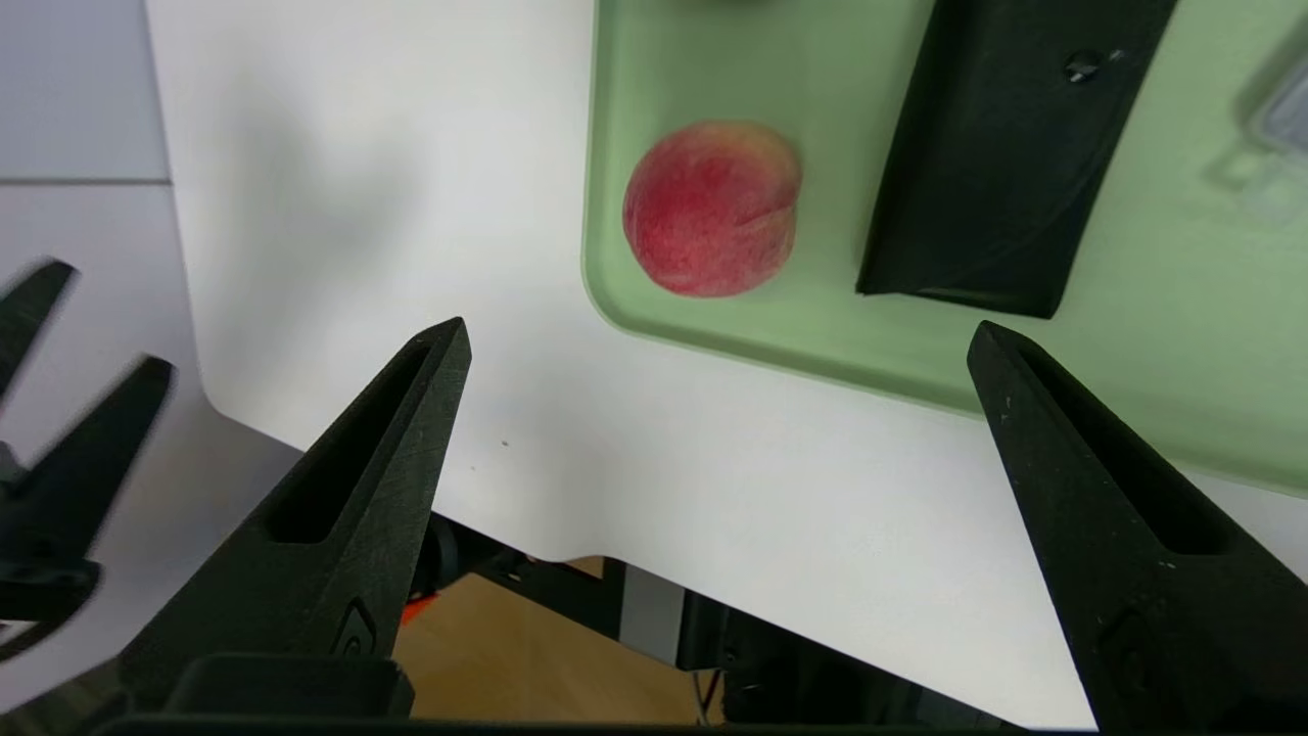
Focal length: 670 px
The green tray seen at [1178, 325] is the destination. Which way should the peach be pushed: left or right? Right.
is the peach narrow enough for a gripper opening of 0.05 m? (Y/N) N.
